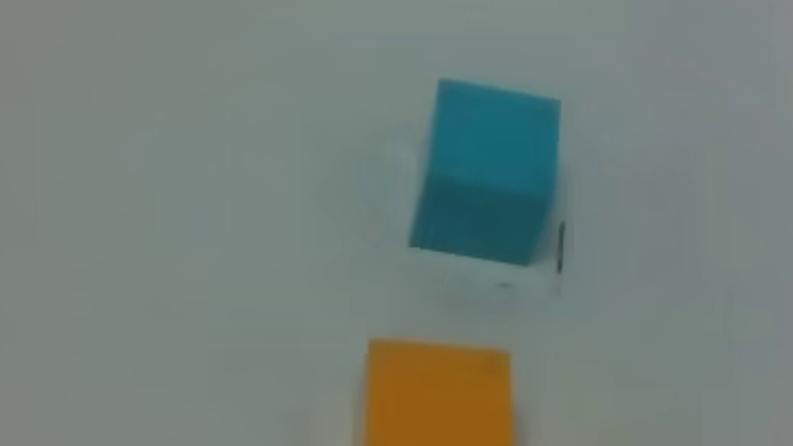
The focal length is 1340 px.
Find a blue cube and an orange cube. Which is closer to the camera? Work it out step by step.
Blue cube: pixel (487, 175), depth ≈ 41.0 cm
Orange cube: pixel (436, 440), depth ≈ 35.0 cm
Comparison: 35.0 < 41.0
Answer: orange cube
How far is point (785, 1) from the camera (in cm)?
54.2
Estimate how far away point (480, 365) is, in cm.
36.4
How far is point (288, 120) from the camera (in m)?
0.469
